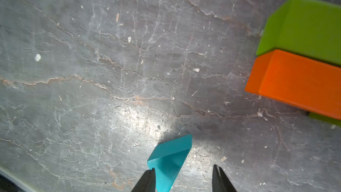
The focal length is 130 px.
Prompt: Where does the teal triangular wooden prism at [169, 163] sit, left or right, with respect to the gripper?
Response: Left.

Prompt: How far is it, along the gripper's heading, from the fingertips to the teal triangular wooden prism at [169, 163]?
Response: Roughly 1.4 centimeters.

